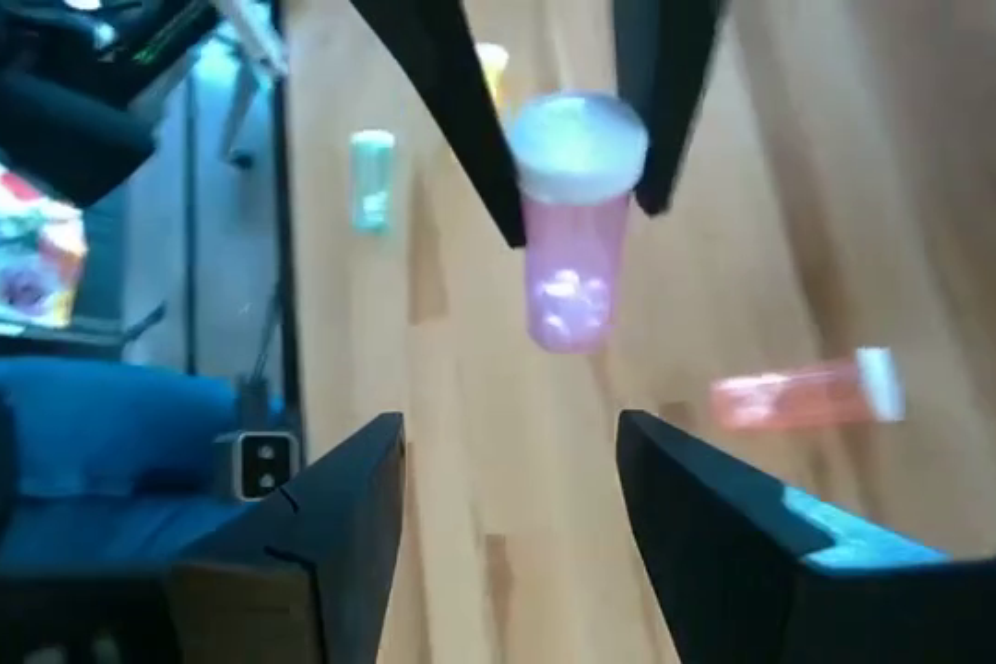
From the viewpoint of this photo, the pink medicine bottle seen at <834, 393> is 23.6cm away.
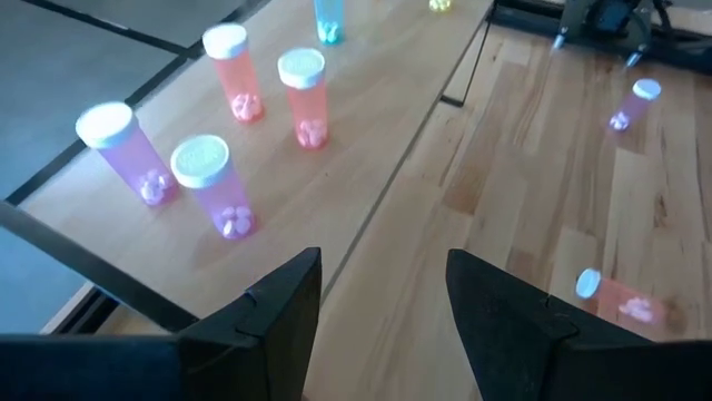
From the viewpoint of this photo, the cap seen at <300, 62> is 20.2cm away.
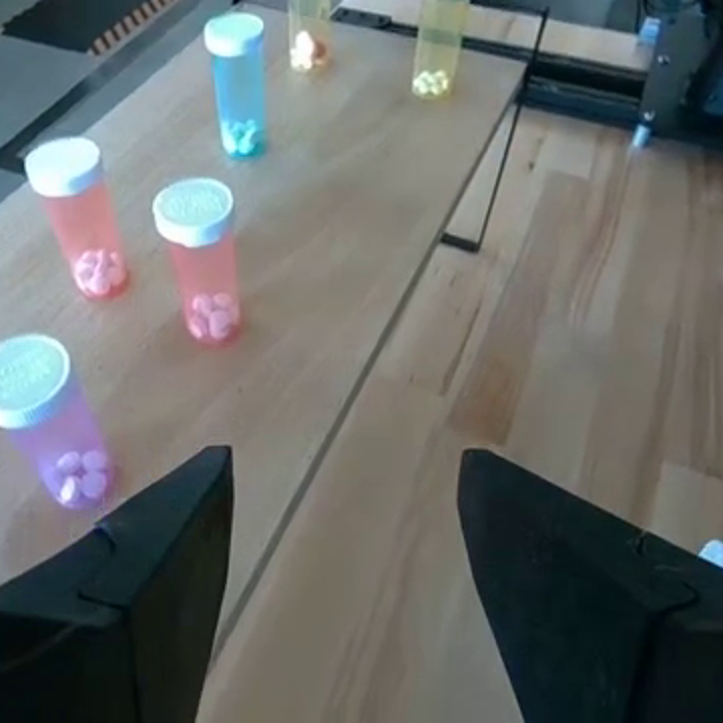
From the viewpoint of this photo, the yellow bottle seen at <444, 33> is 33.1cm away.
